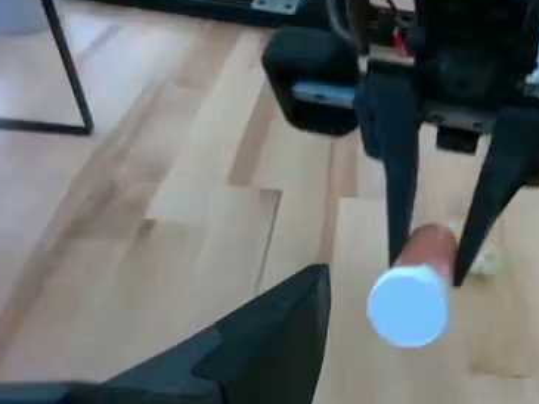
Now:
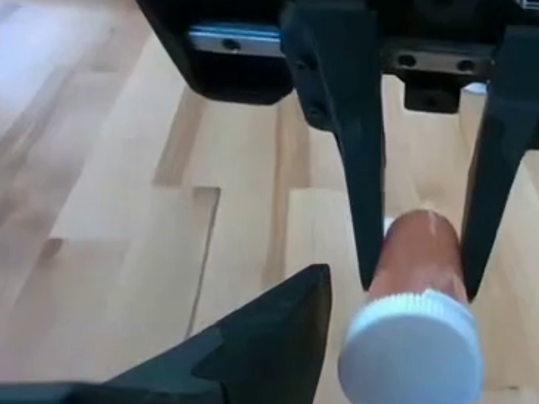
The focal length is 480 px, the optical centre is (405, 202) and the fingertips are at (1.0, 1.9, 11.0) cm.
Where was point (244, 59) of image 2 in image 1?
[327, 107]
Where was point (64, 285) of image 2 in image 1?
[155, 256]
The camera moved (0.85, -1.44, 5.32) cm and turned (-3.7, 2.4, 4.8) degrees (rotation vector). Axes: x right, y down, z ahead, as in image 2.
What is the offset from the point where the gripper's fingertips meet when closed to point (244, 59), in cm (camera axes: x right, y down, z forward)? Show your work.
Same point in image 1: (327, 107)
Lens distortion: small
With the camera's turn undone = (327, 107) rotated by (3.7, -2.4, -4.8) degrees = (296, 81)
Shift in x = 296 - 244 = 52 px
Pixels from centre = 296 - 405 = -109 px
Depth = (focal length * move right - pixels from centre * move ahead) / shift = (480 * 0.85 - (-109) * 5.32) / 52 = (408 - (-579.88)) / 52 = 987.88 / 52 = 19.0 cm
Right of the camera = (x - centre x) * depth / focal length = (244 - 405) * 19.0 / 480 = -6.4 cm
Down from the camera = (y - centre y) * depth / focal length = (59 - 202) * 19.0 / 480 = -5.7 cm
Offset = (right, down, depth) - fingertips = (-6.4, -5.7, 19.0) - (1.0, 1.9, 11.0) = (-7.4, -7.6, 8.0) cm
If I closed now, would that point be between the fingertips? no
